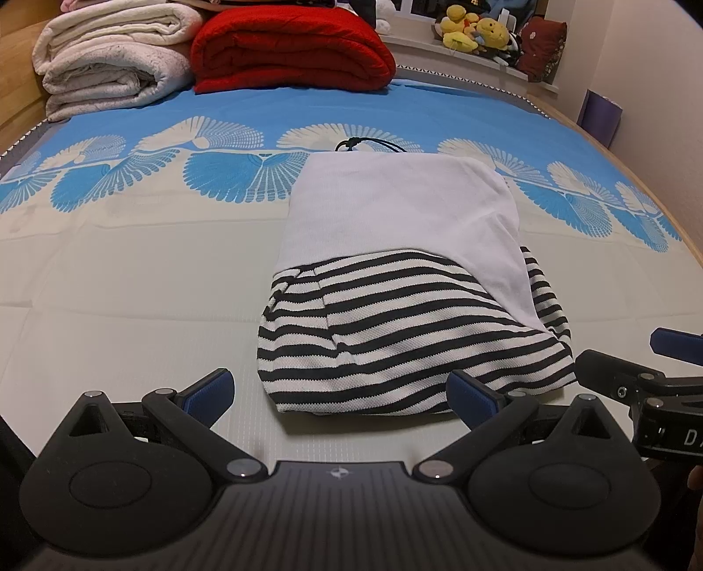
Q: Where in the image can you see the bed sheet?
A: [131, 286]
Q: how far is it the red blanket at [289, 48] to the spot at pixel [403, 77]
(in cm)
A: 51.1
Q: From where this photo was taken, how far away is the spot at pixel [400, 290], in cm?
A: 24.4
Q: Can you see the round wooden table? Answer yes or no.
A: No.
